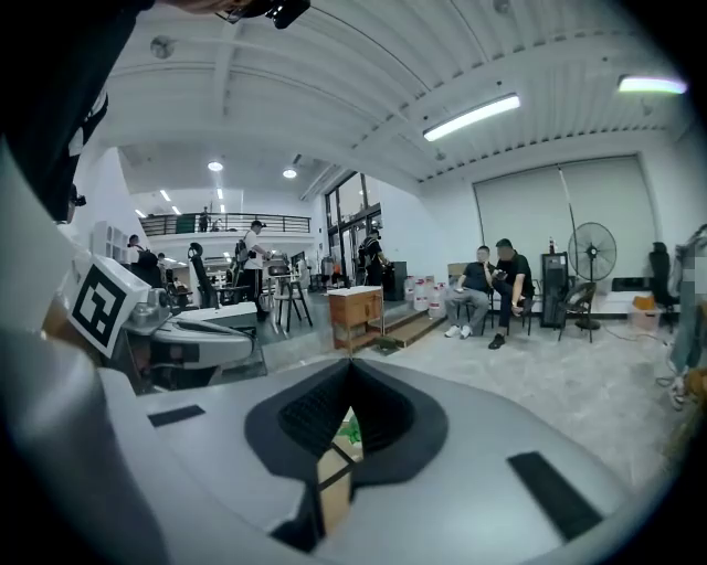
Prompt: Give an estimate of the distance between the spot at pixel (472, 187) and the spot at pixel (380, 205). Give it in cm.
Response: About 261.1 cm.

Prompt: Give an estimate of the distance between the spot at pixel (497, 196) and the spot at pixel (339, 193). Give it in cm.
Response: About 555.7 cm.

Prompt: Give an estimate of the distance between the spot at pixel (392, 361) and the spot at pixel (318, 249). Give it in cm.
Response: About 625.1 cm.

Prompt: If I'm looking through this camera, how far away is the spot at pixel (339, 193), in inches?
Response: Depth: 251.3 in.

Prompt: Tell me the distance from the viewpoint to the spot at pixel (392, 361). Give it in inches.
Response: 65.0 in or so.

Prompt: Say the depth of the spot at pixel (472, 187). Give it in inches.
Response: I'd estimate 102.6 in.

